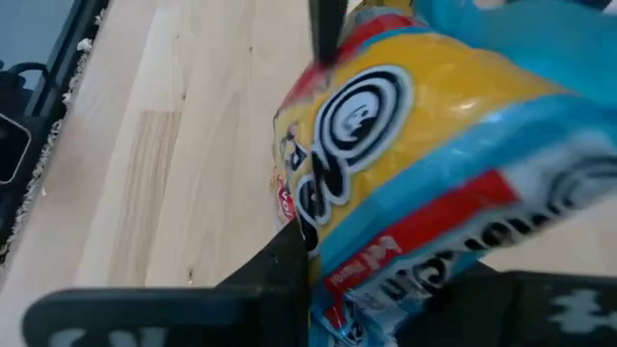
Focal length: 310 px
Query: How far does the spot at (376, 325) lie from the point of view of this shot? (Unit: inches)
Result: Estimated at 3.0 inches.
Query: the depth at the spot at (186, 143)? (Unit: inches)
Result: Approximately 9.6 inches.
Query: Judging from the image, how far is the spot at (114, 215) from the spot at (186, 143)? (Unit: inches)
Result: Estimated: 2.8 inches.
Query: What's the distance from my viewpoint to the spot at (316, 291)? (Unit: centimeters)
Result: Somewhere near 8.0 centimeters.
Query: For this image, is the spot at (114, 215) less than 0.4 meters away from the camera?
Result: Yes.
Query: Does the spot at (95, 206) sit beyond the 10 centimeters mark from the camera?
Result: Yes.
